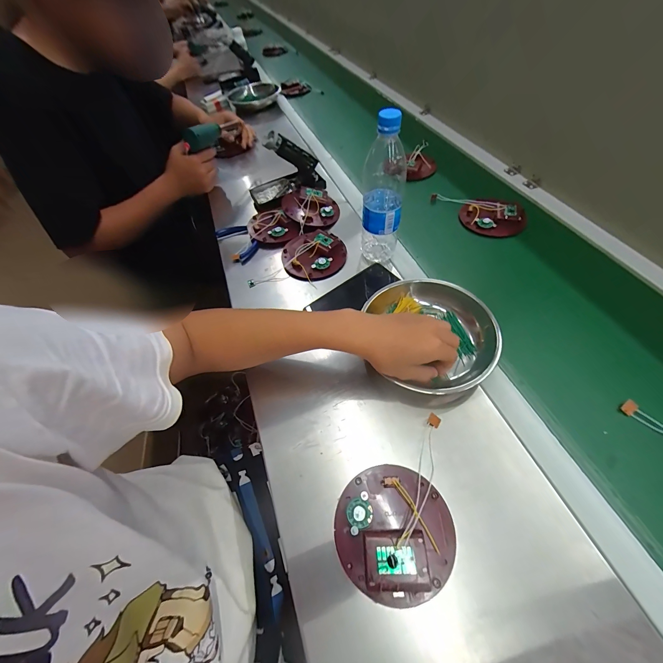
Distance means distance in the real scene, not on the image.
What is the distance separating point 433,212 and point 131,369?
2.049ft

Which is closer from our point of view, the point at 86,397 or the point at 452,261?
the point at 86,397

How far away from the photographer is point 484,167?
2.348ft

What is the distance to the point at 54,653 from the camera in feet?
0.586

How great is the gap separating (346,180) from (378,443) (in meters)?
0.762

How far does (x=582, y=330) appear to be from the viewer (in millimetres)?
520

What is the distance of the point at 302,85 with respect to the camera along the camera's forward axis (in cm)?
108.6

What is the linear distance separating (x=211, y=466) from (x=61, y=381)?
1.021 feet

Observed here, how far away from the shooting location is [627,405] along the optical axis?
1.200 ft

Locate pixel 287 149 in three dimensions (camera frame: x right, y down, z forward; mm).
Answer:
(-92, -383, 627)

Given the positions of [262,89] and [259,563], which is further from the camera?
[262,89]

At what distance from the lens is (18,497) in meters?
0.165

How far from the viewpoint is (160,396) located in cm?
28.0

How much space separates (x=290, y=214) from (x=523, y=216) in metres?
0.459

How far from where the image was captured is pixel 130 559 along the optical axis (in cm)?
23.6

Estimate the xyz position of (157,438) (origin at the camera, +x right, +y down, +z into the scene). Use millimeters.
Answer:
(-597, 367, 1024)

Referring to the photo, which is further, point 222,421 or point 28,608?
point 222,421

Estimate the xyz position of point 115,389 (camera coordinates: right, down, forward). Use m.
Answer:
(-0.167, 0.045, 0.230)

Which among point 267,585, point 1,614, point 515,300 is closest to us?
point 1,614

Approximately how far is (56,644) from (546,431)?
47.1cm

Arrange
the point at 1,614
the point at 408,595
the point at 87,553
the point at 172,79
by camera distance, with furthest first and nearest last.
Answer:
the point at 172,79
the point at 408,595
the point at 87,553
the point at 1,614

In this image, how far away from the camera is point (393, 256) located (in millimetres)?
561

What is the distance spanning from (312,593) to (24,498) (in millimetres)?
626
